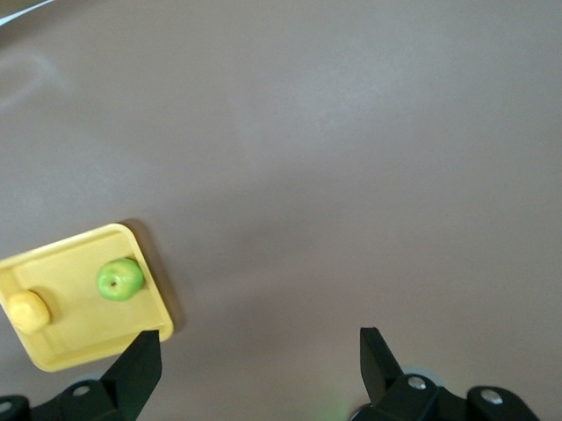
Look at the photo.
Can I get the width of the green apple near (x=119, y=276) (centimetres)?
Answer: 8.1 centimetres
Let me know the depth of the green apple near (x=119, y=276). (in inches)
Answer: 24.8 inches
